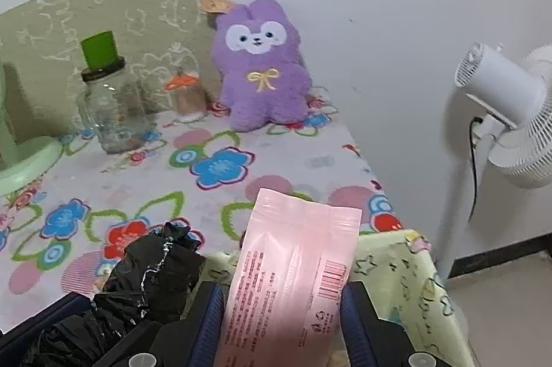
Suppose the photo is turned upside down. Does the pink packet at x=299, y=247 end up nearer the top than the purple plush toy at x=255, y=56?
yes

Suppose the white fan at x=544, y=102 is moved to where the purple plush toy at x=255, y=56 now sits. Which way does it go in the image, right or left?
left

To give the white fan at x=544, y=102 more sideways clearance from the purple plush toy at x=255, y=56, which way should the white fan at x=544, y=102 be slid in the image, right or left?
right

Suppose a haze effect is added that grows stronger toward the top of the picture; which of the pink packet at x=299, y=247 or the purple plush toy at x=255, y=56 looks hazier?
the purple plush toy

